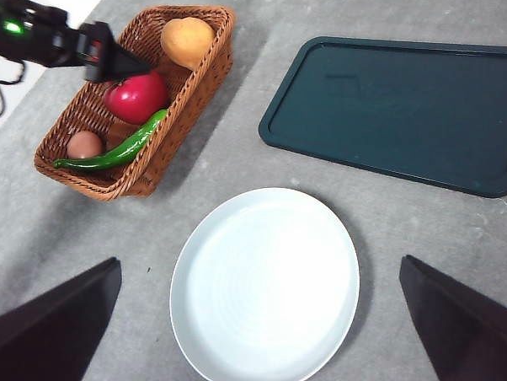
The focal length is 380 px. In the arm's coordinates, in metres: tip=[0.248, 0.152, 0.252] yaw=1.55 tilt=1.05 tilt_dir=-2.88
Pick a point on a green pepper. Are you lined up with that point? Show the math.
Green pepper: at (118, 150)
Where the gripper would land if lowered straight down: (385, 372)
Offset right in the picture ≈ -0.266 m
Offset up in the picture ≈ 0.251 m
Picture right, in the arm's axes = (cos(yaw), sin(yaw)) = (cos(1.55), sin(1.55)) = (0.021, 1.000)
Picture up, in the arm's axes = (-sin(yaw), cos(yaw)) = (-1.000, 0.021)
Move = offset right · picture right + offset up · picture up = -0.266 · (0.021, 1.000) + 0.251 · (-1.000, 0.021) = (-0.257, -0.261) m
Goal = tip + move = (0.248, 0.152) + (-0.257, -0.261) = (-0.009, -0.109) m
Length of the move = √((-0.257)² + (-0.261)²) = 0.366 m
Lined up (within 0.02 m)? 0.366 ≥ 0.02, so no
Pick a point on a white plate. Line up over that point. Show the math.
White plate: at (264, 284)
Where the gripper would land if lowered straight down: (385, 372)
Offset right in the picture ≈ -0.094 m
Offset up in the picture ≈ 0.077 m
Picture right, in the arm's axes = (cos(yaw), sin(yaw)) = (cos(1.55), sin(1.55)) = (0.021, 1.000)
Picture up, in the arm's axes = (-sin(yaw), cos(yaw)) = (-1.000, 0.021)
Move = offset right · picture right + offset up · picture up = -0.094 · (0.021, 1.000) + 0.077 · (-1.000, 0.021) = (-0.079, -0.092) m
Goal = tip + move = (0.248, 0.152) + (-0.079, -0.092) = (0.169, 0.060) m
Length of the move = √((-0.079)² + (-0.092)²) = 0.121 m
Lined up before moving (within 0.02 m)? 0.121 ≥ 0.02, so no
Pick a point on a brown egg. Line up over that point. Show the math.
Brown egg: at (82, 145)
Where the gripper would land if lowered straight down: (385, 372)
Offset right in the picture ≈ -0.326 m
Offset up in the picture ≈ 0.273 m
Picture right, in the arm's axes = (cos(yaw), sin(yaw)) = (cos(1.55), sin(1.55)) = (0.021, 1.000)
Picture up, in the arm's axes = (-sin(yaw), cos(yaw)) = (-1.000, 0.021)
Move = offset right · picture right + offset up · picture up = -0.326 · (0.021, 1.000) + 0.273 · (-1.000, 0.021) = (-0.280, -0.320) m
Goal = tip + move = (0.248, 0.152) + (-0.280, -0.320) = (-0.032, -0.168) m
Length of the move = √((-0.280)² + (-0.320)²) = 0.425 m
Lined up before moving (within 0.02 m)? 0.425 ≥ 0.02, so no
